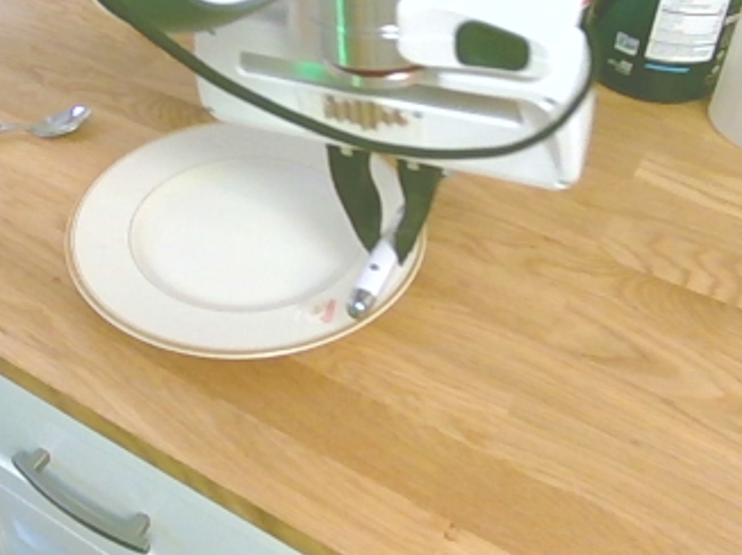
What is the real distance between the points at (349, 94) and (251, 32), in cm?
5.5
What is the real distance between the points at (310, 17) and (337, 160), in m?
0.118
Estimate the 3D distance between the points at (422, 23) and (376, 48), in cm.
2.3
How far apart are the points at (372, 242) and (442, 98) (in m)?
0.129
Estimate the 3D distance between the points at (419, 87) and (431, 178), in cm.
6.3
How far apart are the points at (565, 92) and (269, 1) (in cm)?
14.3
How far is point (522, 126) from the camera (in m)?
0.399
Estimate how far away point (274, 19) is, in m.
0.414
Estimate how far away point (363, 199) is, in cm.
49.0
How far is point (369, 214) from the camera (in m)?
0.498
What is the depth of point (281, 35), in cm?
41.8
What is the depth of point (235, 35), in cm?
43.0
